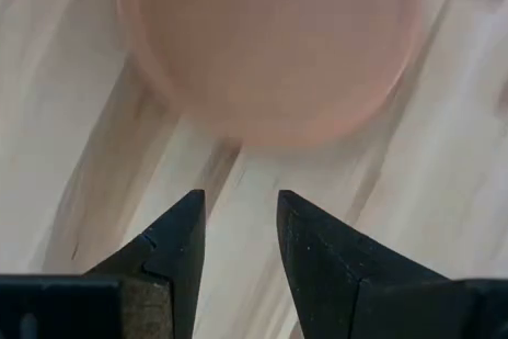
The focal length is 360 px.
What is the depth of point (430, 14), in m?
0.25
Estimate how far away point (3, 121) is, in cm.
20.3
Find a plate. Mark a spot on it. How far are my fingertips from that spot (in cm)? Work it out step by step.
Where the fingertips would meet: pixel (246, 206), depth ~ 11.0 cm
Plate: pixel (272, 43), depth ~ 22.9 cm
Forward = object depth - fingertip depth = 22.9 - 11.0 = 11.9 cm
Right of the fingertips ~ 2.8 cm
Down from the fingertips ~ -8.4 cm
Straight-line distance = sqrt(forward**2 + right**2 + down**2) = sqrt(11.9**2 + 2.8**2 + (-8.4)**2) = 14.8 cm
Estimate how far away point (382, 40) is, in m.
0.24
